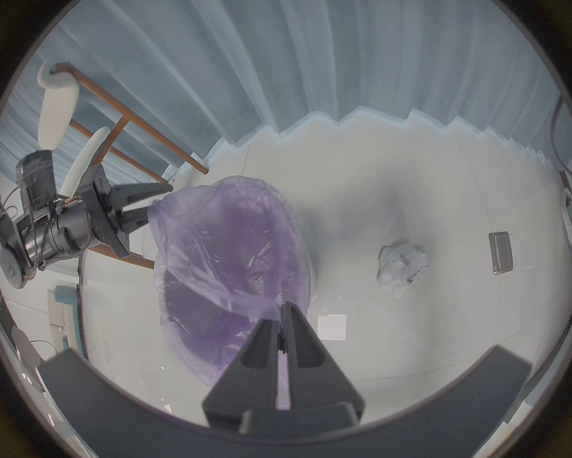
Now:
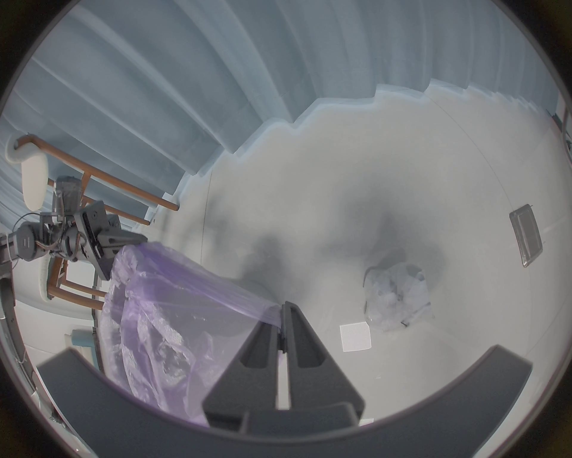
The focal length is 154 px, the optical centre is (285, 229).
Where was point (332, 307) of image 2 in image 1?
[354, 270]
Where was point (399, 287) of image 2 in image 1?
[407, 257]
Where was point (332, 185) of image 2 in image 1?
[364, 182]
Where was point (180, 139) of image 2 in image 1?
[230, 107]
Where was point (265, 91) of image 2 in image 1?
[322, 88]
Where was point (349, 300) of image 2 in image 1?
[367, 266]
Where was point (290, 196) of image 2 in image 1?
[329, 182]
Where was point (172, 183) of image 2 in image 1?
[205, 148]
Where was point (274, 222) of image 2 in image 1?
[314, 200]
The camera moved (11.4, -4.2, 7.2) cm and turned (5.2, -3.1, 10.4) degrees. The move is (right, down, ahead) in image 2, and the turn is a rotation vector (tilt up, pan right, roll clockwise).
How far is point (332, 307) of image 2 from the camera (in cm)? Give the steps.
Same point in image 1: (354, 270)
Lens distortion: too large to triangulate
Estimated depth ≈ 24.2 cm
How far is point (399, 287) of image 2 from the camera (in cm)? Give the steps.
Same point in image 1: (407, 257)
Lens distortion: too large to triangulate
Estimated depth ≈ 16.0 cm
